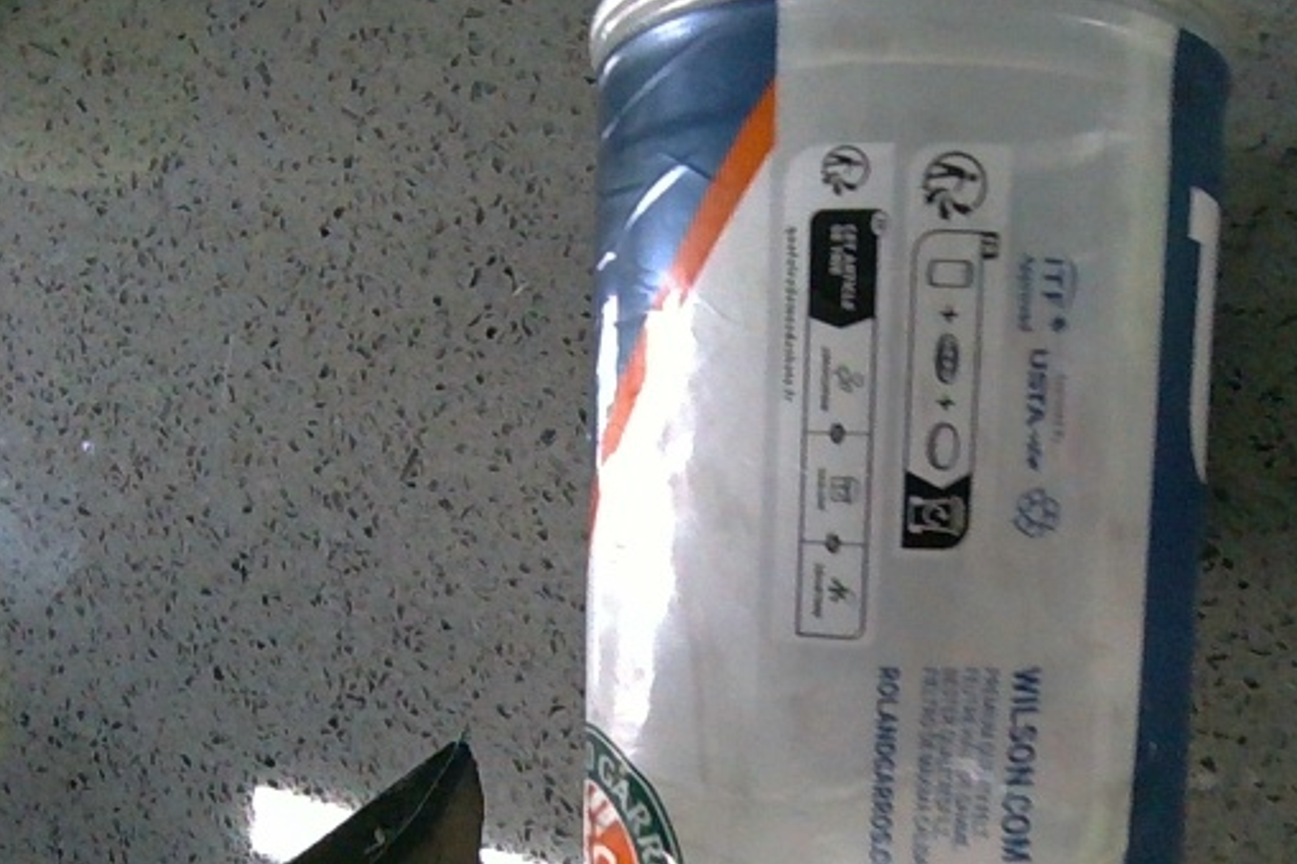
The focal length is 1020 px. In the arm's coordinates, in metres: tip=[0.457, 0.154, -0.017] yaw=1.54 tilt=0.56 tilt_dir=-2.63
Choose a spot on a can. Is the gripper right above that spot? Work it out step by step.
Can: pixel (910, 169)
Going straight down, the gripper lands at: (880, 778)
Gap right in the image ≈ 0.004 m
Gap up in the image ≈ 0.056 m
Image right, in the arm's axes = (cos(yaw), sin(yaw)) = (cos(1.54), sin(1.54)) = (0.031, 1.000)
Image up, in the arm's axes = (-sin(yaw), cos(yaw)) = (-1.000, 0.031)
Move = gap right × image right + gap up × image up = 0.004 × (0.031, 1.000) + 0.056 × (-1.000, 0.031) = (-0.056, 0.006) m
New position = tip + move = (0.457, 0.154) + (-0.056, 0.006) = (0.401, 0.160) m
Length of the move = √((-0.056)² + 0.006²) = 0.056 m
Lined up (within 0.02 m)? 0.056 ≥ 0.02, so no
